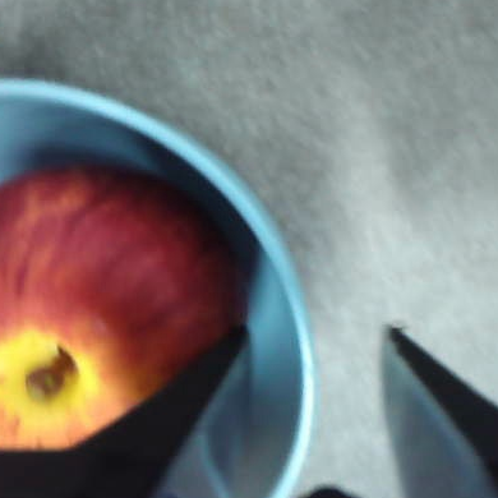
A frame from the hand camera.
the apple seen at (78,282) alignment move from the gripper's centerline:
5 cm left, 2 cm up.
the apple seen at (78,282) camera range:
12 cm.
